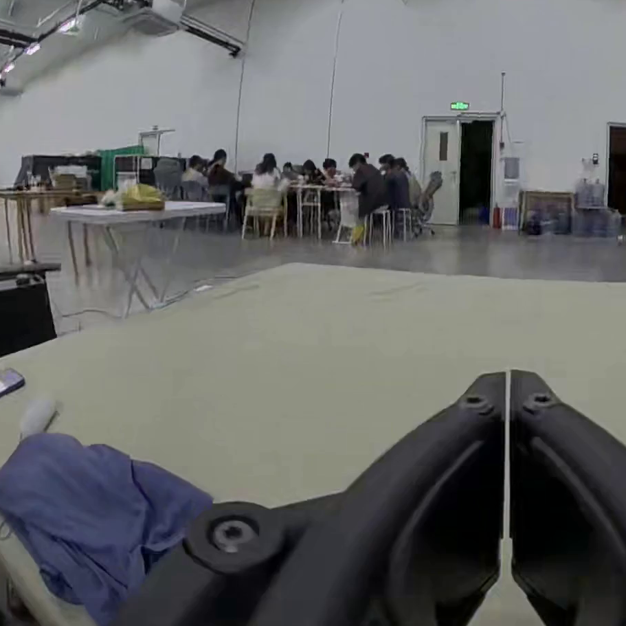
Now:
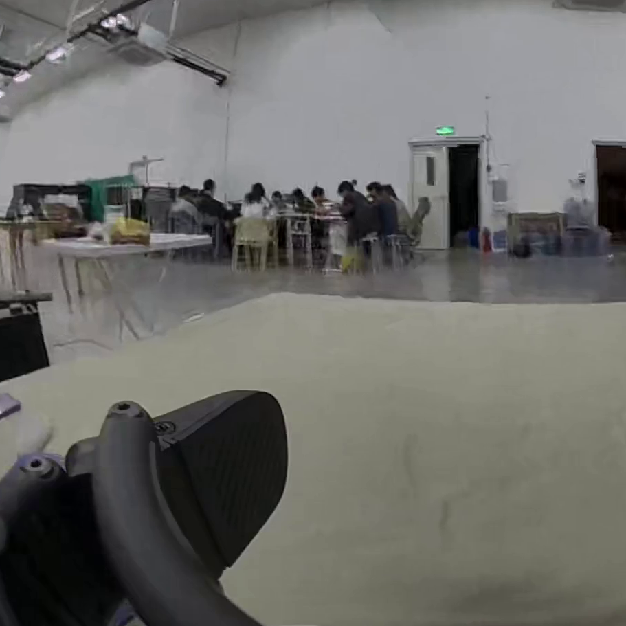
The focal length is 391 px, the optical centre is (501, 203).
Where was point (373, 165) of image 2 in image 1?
[385, 138]
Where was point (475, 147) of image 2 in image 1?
[489, 124]
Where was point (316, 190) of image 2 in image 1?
[327, 162]
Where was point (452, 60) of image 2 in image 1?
[469, 36]
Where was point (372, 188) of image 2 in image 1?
[384, 161]
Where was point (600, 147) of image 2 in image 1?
[615, 129]
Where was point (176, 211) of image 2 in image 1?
[187, 181]
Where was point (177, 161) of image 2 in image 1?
[188, 132]
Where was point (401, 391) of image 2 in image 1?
[425, 363]
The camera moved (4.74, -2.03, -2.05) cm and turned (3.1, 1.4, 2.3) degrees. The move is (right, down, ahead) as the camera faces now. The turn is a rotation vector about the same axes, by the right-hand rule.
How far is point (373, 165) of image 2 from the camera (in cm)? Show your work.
Match in image 1: (385, 138)
Lens distortion: small
Without the rotation = (385, 138) rotated by (-3.1, -1.4, -2.3) degrees = (373, 164)
Disparity in y = 164 - 165 = -1 px, too small to triangulate
Estimated depth ≈ 730.4 cm
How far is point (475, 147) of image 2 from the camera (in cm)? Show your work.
Match in image 1: (489, 124)
Lens distortion: small
Without the rotation = (489, 124) rotated by (-3.1, -1.4, -2.3) degrees = (477, 146)
Disparity in x = 477 - 475 = 2 px, too small to triangulate
Estimated depth ≈ 739.7 cm
